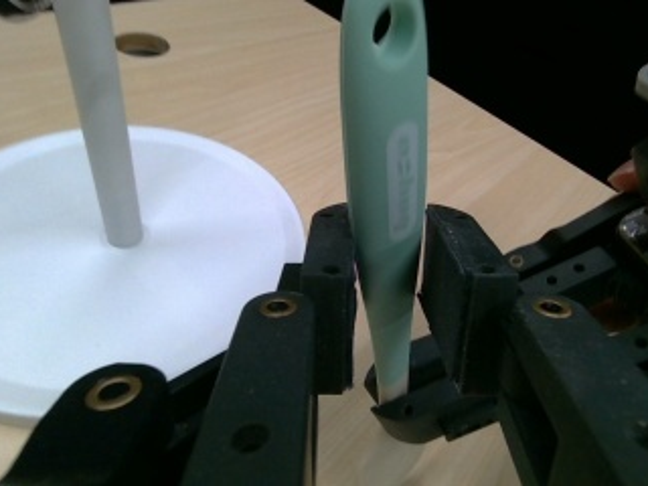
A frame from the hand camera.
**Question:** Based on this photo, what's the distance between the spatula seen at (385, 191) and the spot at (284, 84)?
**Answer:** 373 millimetres

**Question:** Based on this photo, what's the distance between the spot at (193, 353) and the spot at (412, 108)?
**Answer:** 180 millimetres

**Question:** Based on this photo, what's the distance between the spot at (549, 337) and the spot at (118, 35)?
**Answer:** 485 millimetres

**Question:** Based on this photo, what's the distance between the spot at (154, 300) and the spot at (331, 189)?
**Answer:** 155 millimetres

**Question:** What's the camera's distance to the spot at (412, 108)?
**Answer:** 82 millimetres

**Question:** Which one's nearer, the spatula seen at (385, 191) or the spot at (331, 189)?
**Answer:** the spatula seen at (385, 191)

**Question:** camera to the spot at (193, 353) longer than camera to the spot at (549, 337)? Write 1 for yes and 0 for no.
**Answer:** 1

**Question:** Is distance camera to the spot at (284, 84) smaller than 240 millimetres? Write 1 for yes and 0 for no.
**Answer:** 0

